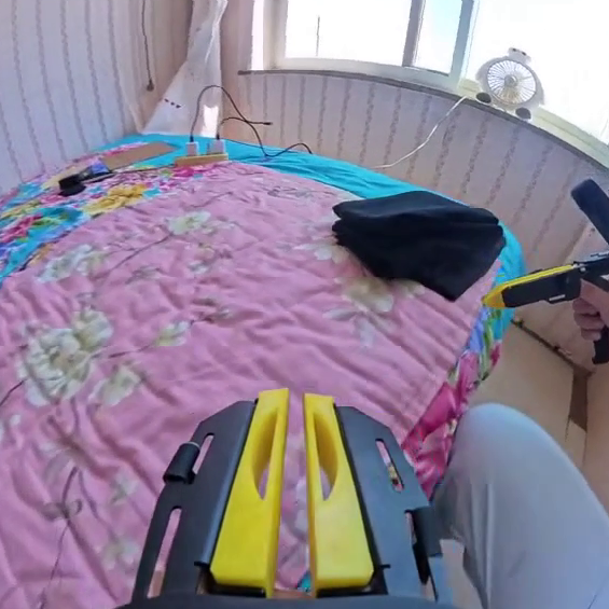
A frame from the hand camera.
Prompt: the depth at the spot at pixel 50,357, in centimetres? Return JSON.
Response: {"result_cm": 45.1}

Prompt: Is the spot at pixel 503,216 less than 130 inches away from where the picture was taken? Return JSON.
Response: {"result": true}

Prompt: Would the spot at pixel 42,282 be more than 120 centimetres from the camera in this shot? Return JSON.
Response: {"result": false}

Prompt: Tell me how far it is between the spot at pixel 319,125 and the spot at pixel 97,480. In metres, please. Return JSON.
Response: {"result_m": 2.169}

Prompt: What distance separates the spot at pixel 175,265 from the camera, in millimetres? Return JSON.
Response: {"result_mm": 642}

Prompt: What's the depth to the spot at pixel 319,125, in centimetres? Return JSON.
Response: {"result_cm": 190.2}

